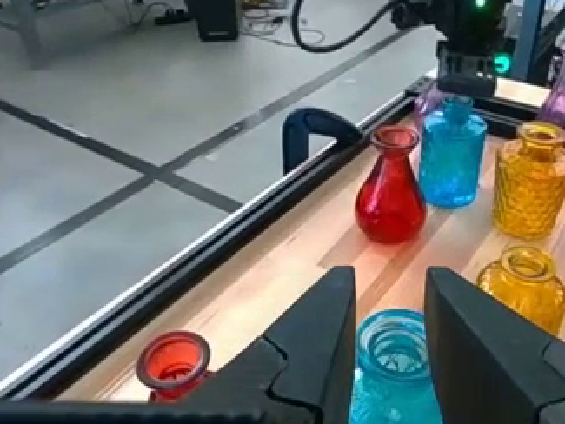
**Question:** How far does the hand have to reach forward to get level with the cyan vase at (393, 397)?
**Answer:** Approx. 12.2 cm.

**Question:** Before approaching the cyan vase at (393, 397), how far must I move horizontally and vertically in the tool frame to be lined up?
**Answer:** 1.2 cm right / 12.7 cm down.

